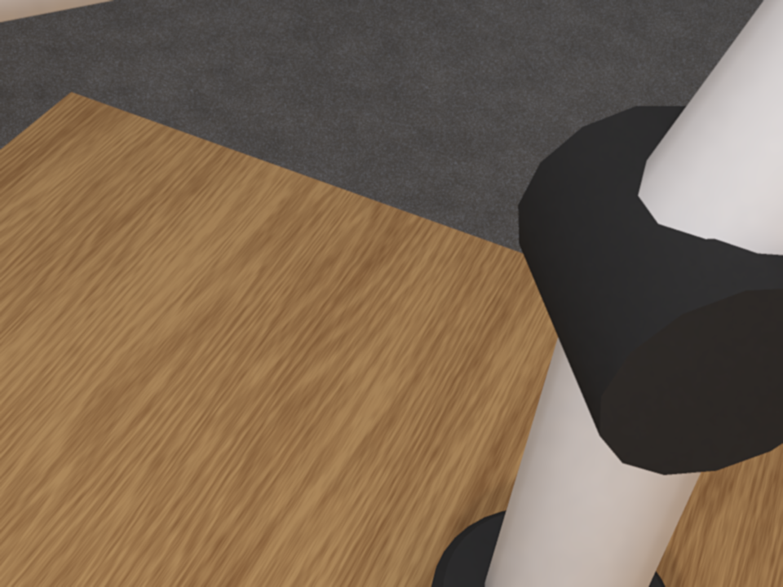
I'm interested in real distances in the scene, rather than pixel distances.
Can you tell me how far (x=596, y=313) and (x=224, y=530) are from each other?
238mm

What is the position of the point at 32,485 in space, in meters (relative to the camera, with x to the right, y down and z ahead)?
(-0.148, 0.079, 0.495)

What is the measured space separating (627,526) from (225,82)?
159.6cm

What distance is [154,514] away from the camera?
49.2 cm

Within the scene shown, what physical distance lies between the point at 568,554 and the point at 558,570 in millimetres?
10

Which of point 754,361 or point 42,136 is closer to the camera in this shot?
point 754,361

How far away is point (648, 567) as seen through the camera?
390 mm

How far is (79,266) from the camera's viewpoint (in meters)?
0.595

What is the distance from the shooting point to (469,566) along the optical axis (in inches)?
17.68

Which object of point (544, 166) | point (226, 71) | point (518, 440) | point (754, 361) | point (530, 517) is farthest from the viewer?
point (226, 71)

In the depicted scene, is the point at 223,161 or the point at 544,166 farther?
the point at 223,161

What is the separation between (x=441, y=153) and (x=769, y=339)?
1.521 metres

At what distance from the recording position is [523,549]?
39.7cm

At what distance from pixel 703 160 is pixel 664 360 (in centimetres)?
5.0

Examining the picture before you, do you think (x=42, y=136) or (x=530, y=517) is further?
(x=42, y=136)

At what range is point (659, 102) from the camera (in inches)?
78.06

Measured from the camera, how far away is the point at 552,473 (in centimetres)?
36.7

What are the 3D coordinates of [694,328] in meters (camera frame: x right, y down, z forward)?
(0.073, 0.008, 0.289)

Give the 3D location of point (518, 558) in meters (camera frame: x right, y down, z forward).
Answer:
(0.043, 0.089, 0.402)

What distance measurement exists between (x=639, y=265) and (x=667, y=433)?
0.048 meters

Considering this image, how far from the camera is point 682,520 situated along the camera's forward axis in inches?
20.54

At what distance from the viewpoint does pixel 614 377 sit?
29.6 centimetres

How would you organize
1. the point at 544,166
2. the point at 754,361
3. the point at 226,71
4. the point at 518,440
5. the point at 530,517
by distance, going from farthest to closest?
the point at 226,71, the point at 518,440, the point at 530,517, the point at 544,166, the point at 754,361
